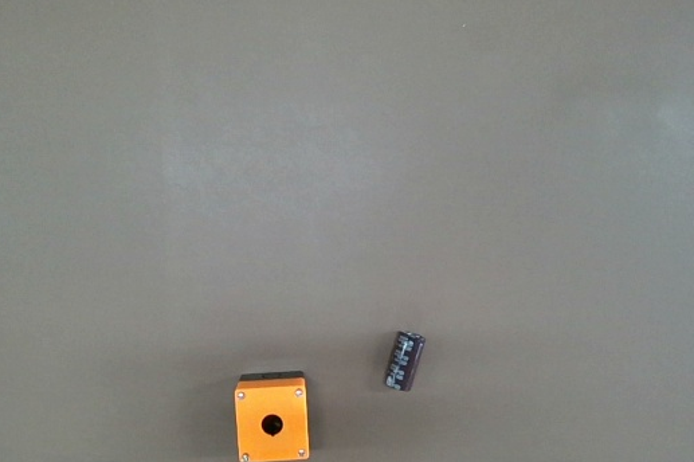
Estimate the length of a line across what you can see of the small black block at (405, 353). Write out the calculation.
Real span: about 6.4 cm
Endpoints: (395, 390), (412, 333)
Span in pixels = sqrt((412 - 395)^2 + (390 - 333)^2) = 59 px
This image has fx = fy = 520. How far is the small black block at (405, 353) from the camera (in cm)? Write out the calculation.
Distance from the camera = focal length * real span / span in pixels = 520 * 6.4 / 59 = 56.4 cm
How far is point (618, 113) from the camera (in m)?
0.568
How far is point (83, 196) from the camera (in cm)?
55.7
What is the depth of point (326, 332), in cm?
58.2
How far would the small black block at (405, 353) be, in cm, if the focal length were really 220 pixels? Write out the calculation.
Distance from the camera = focal length * real span / span in pixels = 220 * 6.4 / 59 = 23.9 cm
